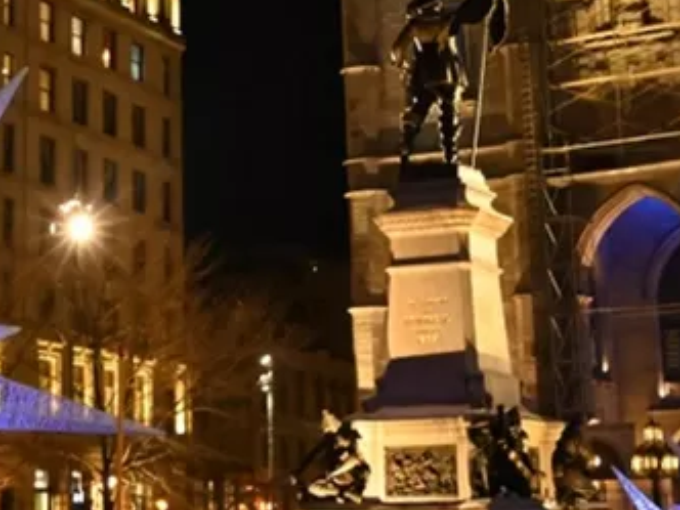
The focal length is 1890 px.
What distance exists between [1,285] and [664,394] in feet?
67.5

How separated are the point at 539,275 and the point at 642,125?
552 centimetres

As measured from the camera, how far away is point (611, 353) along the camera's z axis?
5733 cm

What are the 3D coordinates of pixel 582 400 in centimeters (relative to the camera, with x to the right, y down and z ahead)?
(683, 410, 5518)

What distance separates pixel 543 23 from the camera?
57499mm

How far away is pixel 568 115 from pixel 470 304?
34.6 m

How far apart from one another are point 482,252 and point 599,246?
110 ft

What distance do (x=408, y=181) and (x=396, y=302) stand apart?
161cm

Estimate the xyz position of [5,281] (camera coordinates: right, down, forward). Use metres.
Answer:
(-10.71, 0.88, 60.05)

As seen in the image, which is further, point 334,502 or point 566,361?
point 566,361

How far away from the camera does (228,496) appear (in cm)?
7544

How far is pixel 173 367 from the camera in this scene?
53.8 meters

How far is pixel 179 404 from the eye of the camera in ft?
173

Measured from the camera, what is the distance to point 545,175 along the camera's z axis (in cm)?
5655

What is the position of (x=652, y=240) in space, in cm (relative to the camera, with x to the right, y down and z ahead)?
(937, -47, 5861)

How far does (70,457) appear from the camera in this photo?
57.2 m

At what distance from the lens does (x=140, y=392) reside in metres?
58.7

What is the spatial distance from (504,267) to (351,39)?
9.42m

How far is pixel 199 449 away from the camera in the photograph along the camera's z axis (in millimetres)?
57788
